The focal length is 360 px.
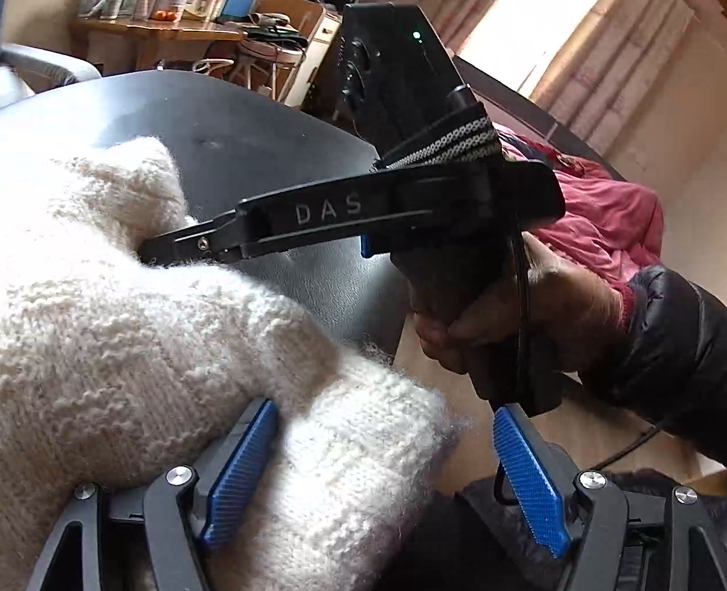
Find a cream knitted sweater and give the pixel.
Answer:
(67,337)

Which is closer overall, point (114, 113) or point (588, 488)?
point (588, 488)

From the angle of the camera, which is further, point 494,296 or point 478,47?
point 478,47

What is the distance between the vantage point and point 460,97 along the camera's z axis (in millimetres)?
118

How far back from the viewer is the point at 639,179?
226.2 centimetres

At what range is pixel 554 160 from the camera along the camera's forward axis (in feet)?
5.124

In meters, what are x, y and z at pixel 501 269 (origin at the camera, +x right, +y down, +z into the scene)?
(0.057, -0.011, 0.141)

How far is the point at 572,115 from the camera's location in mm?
2200

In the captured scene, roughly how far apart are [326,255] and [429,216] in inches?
7.33

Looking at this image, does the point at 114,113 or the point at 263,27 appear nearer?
the point at 114,113

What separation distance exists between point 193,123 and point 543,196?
1.331 ft

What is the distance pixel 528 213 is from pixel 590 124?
3020 millimetres

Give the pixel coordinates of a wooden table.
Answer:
[165,27]

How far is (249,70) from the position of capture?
137.6 centimetres

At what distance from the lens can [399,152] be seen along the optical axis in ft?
0.424

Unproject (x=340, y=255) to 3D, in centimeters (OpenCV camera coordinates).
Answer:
(-1.9, -3.3, 29.4)

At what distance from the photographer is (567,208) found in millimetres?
1108

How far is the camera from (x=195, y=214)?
0.824ft

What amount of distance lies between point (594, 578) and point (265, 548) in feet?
0.264
